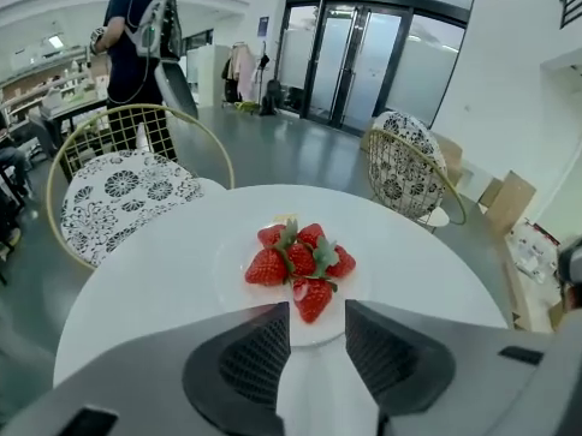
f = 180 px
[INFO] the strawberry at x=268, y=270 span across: 3.1 centimeters
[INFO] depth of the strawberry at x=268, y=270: 14.3 centimeters
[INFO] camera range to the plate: 17.6 centimeters
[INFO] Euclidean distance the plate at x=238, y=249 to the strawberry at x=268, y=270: 5.3 centimeters
